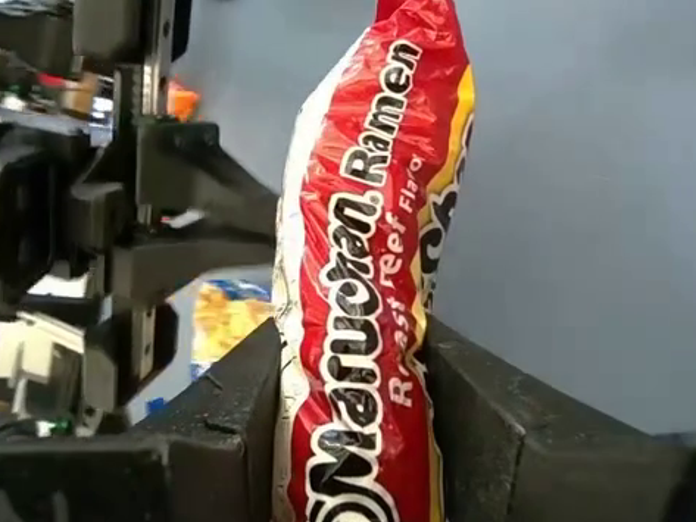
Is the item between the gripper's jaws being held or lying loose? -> Held in the jaws
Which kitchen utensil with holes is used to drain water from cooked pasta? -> A colander
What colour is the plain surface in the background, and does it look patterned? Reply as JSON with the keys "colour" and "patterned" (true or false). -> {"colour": "grey", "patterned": false}
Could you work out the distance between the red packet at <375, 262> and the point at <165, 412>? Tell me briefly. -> The distance of the red packet at <375, 262> from the point at <165, 412> is about 4.3 cm.
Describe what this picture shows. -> A black gripper holds a red packet of Maruchan roast beef flavor ramen above a plain grey surface, with other colourful items blurred in the background.
